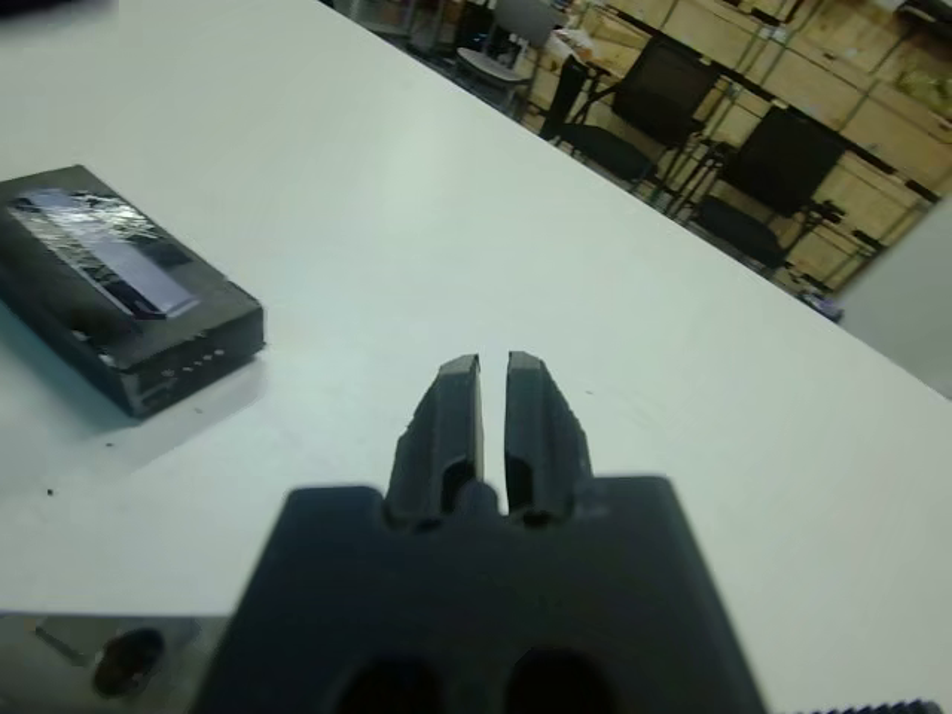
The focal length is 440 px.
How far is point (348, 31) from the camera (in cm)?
60.3
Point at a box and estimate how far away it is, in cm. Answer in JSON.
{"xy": [116, 296], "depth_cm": 15.7}
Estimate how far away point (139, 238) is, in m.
0.179
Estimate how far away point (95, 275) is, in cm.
15.9
